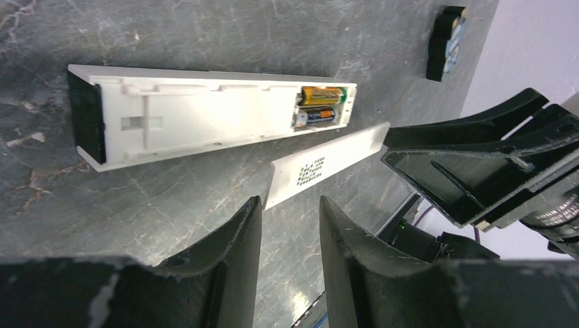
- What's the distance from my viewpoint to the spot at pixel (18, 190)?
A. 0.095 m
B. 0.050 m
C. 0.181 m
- A. 0.095 m
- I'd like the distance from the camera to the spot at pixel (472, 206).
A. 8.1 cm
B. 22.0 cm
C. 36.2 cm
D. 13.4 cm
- B. 22.0 cm
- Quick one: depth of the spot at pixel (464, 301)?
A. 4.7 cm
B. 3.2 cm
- B. 3.2 cm
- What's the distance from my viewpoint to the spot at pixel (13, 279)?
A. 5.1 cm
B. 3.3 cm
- B. 3.3 cm
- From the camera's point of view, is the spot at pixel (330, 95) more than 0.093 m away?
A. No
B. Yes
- B. Yes
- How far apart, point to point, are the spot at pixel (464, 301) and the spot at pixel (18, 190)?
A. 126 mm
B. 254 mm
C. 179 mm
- A. 126 mm
